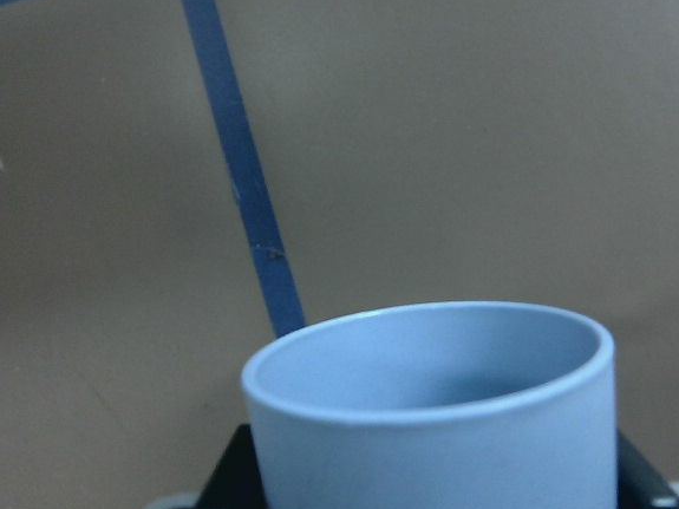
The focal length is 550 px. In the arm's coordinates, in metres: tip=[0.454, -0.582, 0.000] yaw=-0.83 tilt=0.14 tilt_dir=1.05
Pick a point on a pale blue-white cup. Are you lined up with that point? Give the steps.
Pale blue-white cup: pixel (437, 428)
Spot straight below the gripper: (421, 436)
Error right in the picture ≈ 0.001 m
Error up in the picture ≈ 0.023 m
Picture right, in the arm's axes = (cos(yaw), sin(yaw)) = (cos(-0.83), sin(-0.83)) = (0.675, -0.738)
Picture up, in the arm's axes = (-sin(yaw), cos(yaw)) = (0.738, 0.675)
Move = error right * picture right + error up * picture up = 0.001 * (0.675, -0.738) + 0.023 * (0.738, 0.675) = (0.018, 0.015) m
New position = tip + move = (0.454, -0.582) + (0.018, 0.015) = (0.472, -0.567) m
Distance to move = sqrt(0.018^2 + 0.015^2) = 0.023 m
Lined up (within 0.02 m)? 0.023 >= 0.02, so no
